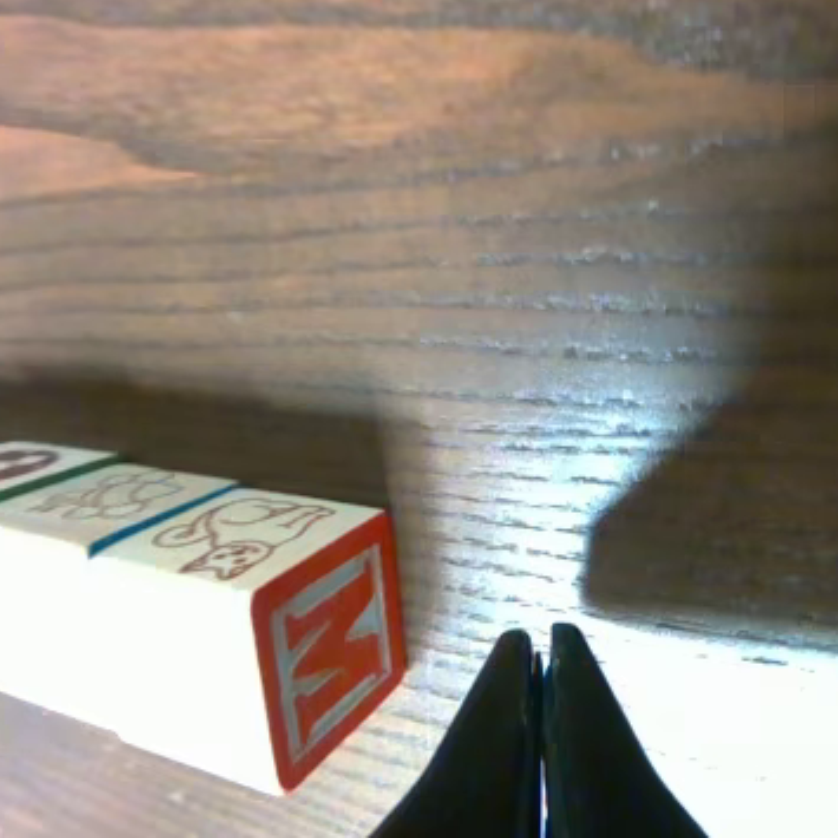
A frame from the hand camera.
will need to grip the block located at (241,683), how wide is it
4.1 centimetres
